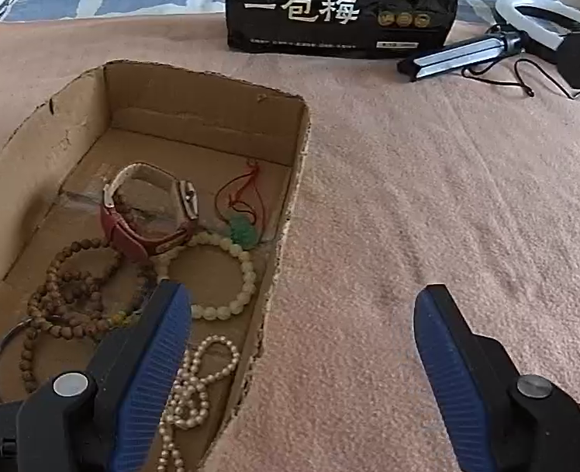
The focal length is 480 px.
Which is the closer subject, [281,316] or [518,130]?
[281,316]

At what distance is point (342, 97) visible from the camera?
1.386 feet

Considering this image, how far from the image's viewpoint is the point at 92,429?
73 mm

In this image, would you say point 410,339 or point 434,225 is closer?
point 410,339

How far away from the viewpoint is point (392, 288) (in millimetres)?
293

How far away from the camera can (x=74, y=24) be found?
46.1cm

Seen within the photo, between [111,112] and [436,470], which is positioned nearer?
[436,470]

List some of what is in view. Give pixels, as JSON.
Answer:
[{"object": "shallow cardboard box", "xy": [288, 162]}, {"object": "red cord", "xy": [242, 231]}, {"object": "red-strapped watch", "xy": [141, 223]}, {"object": "pearl necklace", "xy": [191, 393]}, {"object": "pale bead bracelet", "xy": [246, 286]}]

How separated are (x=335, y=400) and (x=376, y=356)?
0.036m

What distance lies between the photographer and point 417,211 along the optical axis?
33.6cm

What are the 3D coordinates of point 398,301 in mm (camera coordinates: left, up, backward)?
(-66, -41, -288)

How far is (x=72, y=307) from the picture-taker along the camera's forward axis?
24.8 cm

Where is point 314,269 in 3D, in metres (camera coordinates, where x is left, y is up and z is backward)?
(-0.015, -0.021, -0.299)

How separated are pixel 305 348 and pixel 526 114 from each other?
13.70 inches

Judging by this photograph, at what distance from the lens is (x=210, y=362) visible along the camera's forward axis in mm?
245

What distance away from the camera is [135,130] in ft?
1.170

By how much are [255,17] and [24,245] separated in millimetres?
302

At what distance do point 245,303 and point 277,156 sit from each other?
126mm
